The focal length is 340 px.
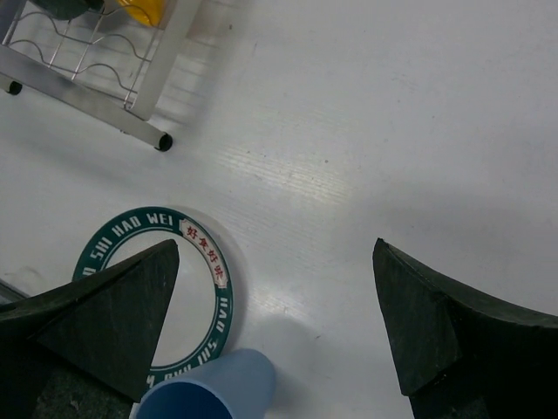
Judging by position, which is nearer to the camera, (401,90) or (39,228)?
(401,90)

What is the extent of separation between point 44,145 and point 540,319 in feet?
1.806

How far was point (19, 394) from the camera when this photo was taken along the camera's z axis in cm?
6.7

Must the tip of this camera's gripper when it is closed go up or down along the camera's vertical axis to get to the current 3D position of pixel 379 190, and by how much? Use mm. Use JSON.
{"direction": "up", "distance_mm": 36}

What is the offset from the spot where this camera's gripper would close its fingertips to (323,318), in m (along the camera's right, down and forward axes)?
(0.042, 0.092, 0.195)

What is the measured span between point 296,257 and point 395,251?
0.768 ft

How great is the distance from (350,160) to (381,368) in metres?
0.207

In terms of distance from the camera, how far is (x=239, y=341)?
0.361 metres

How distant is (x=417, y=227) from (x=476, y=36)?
0.204 meters

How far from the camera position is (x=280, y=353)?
1.148 ft

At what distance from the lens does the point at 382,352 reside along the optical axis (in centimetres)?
32.8

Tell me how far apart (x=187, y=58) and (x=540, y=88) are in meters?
0.383

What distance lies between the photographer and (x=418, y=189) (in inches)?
13.31

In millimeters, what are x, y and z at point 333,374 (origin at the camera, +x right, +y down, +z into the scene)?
(47, 164, 335)

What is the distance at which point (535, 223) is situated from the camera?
31.1 centimetres

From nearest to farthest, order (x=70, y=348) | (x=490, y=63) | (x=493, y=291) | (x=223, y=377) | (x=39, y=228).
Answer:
(x=70, y=348), (x=223, y=377), (x=493, y=291), (x=490, y=63), (x=39, y=228)

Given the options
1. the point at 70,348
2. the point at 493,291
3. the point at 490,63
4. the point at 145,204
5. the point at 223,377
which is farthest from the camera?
the point at 145,204

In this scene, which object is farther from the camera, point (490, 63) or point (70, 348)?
point (490, 63)

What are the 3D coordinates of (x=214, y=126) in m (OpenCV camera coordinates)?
(-0.083, -0.095, 0.399)

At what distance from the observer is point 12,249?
44.7cm

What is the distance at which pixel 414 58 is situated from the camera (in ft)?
1.165

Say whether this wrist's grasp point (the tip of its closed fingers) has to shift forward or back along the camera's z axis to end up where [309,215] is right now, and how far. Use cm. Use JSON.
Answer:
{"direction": "forward", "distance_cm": 21.1}

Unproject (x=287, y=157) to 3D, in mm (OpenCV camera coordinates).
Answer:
(1, -55, 374)

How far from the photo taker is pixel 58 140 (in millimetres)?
452

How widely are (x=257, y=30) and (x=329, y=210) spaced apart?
23.1 cm

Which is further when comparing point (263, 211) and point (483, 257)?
point (263, 211)

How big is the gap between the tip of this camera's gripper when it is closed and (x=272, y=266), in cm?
21.8
